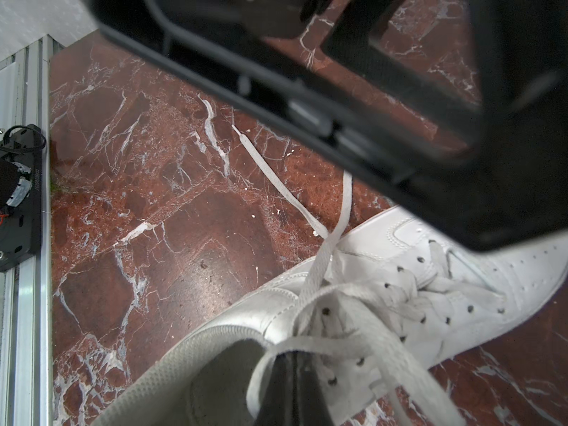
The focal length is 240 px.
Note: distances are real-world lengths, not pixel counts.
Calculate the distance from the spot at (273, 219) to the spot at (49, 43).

56.4 cm

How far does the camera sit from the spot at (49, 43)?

45.8 cm

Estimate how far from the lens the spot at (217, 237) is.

24.3 cm

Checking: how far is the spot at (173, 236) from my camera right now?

25.7 cm

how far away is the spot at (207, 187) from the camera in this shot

26.6 cm

